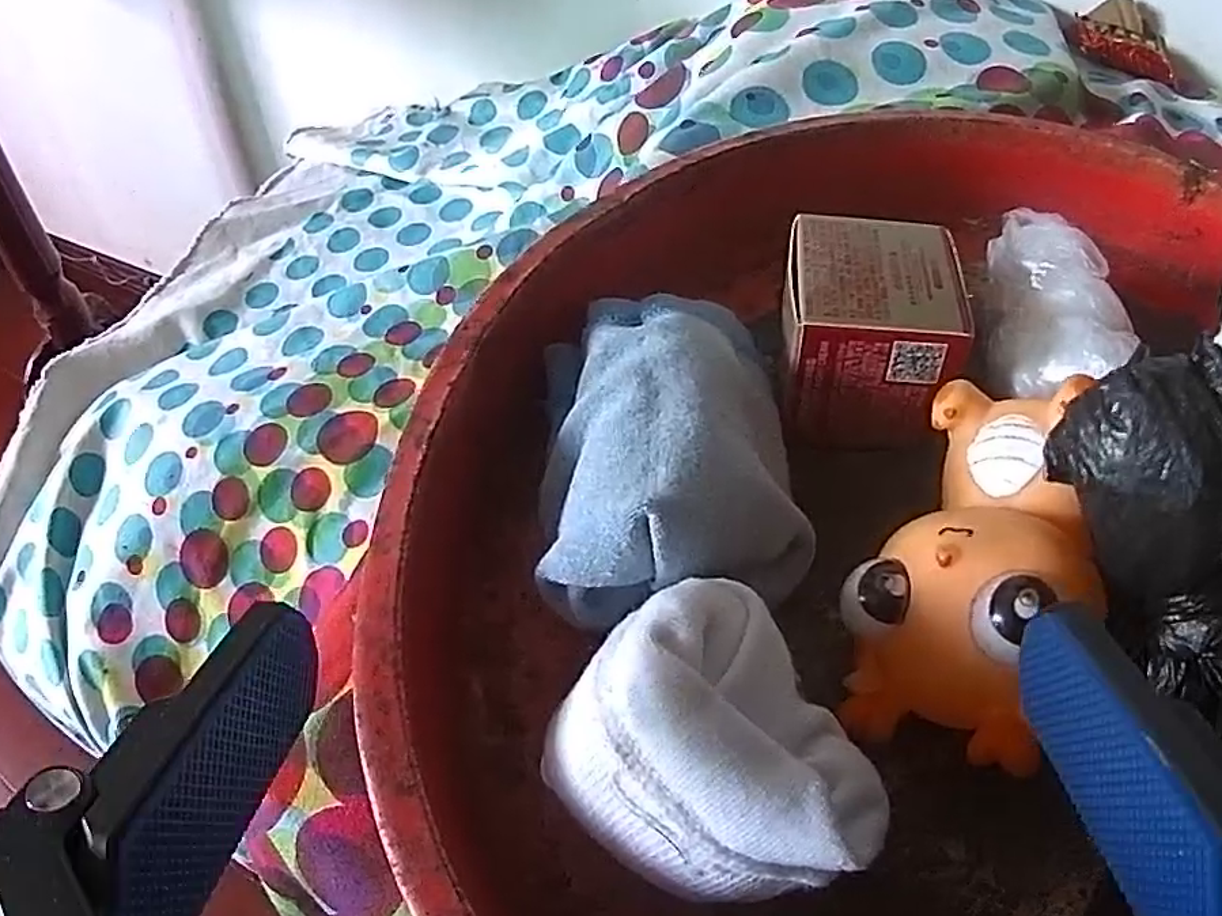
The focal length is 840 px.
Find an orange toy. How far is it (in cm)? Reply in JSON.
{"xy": [938, 613], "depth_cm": 14.6}
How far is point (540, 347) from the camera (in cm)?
21.6
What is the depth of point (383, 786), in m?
0.12
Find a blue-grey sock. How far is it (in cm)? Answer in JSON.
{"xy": [666, 485], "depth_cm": 15.7}
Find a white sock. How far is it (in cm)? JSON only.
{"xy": [688, 754], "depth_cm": 11.7}
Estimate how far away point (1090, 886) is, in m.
0.14
